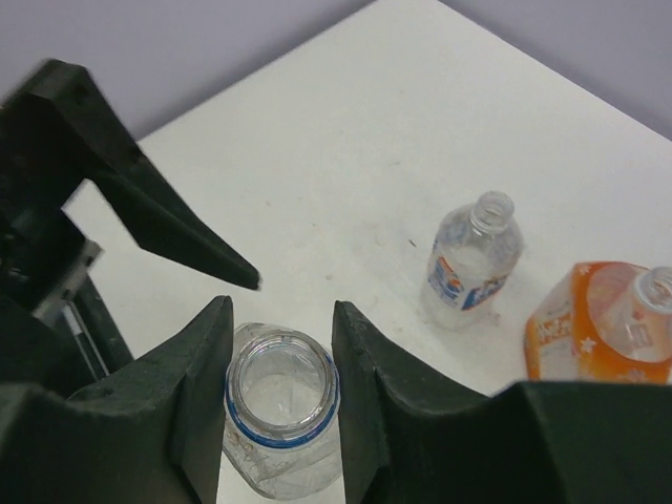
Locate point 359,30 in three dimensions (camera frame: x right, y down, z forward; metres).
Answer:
(0.038, -0.365, 0.756)

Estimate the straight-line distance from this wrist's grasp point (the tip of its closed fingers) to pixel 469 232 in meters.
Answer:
0.266

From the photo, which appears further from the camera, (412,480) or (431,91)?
(431,91)

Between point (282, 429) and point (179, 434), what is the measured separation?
5.0cm

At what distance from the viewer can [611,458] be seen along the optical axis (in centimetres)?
3.3

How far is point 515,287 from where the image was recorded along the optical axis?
1.747 feet

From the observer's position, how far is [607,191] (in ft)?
1.930

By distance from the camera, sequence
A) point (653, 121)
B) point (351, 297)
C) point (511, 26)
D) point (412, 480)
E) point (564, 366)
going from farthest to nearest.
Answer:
1. point (511, 26)
2. point (653, 121)
3. point (351, 297)
4. point (564, 366)
5. point (412, 480)

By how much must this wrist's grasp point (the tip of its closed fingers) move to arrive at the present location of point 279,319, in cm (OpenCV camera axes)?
(-4.8, 6.0, 37.4)

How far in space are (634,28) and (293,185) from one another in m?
0.453

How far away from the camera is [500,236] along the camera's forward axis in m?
0.374

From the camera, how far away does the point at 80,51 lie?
530 millimetres

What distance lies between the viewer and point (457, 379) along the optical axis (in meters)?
0.486

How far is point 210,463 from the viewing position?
10.0 cm

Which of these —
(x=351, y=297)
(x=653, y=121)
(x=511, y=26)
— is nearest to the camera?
(x=351, y=297)

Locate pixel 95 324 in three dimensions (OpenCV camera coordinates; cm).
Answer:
(-28.5, 8.6, 51.1)

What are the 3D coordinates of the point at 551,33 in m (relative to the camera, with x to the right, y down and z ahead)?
(0.300, -0.307, 0.664)

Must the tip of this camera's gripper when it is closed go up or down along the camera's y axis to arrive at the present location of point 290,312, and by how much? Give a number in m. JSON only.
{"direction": "down", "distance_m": 0.052}

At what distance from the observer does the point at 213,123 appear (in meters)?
0.676

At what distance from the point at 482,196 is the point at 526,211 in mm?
242

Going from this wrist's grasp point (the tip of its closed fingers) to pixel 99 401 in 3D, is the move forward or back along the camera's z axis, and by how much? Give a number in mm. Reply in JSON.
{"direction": "back", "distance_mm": 85}

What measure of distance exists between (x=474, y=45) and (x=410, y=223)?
0.341m

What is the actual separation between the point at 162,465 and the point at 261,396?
62mm

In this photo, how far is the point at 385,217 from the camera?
22.97 inches

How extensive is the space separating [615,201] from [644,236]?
2.09 inches

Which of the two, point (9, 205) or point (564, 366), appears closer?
point (9, 205)

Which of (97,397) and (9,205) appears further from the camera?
(9,205)
